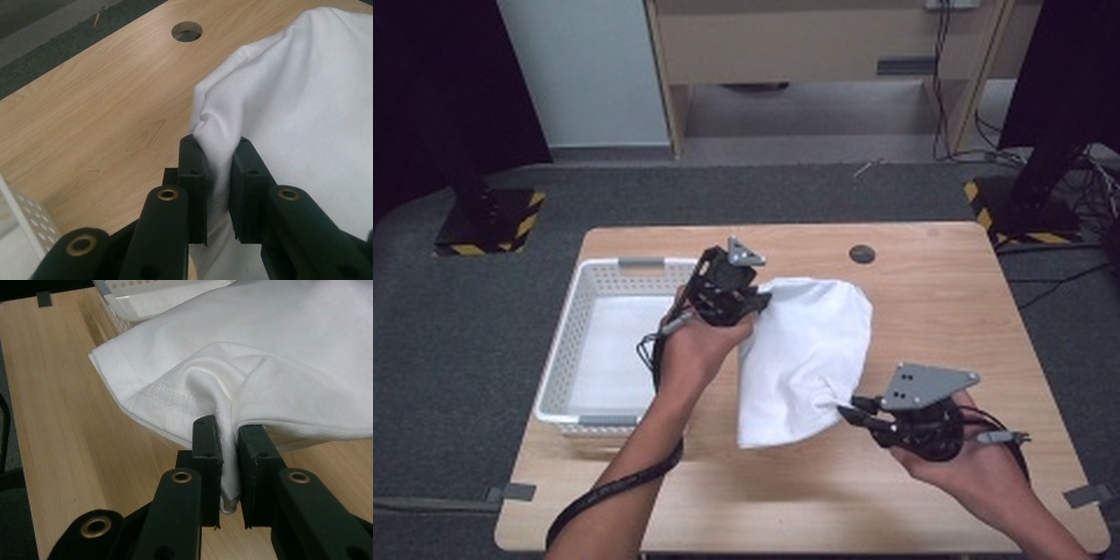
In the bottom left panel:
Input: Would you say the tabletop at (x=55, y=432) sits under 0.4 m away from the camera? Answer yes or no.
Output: Yes
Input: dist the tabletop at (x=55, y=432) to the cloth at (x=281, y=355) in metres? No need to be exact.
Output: 0.25
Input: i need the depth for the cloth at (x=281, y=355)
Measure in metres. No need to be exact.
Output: 0.14
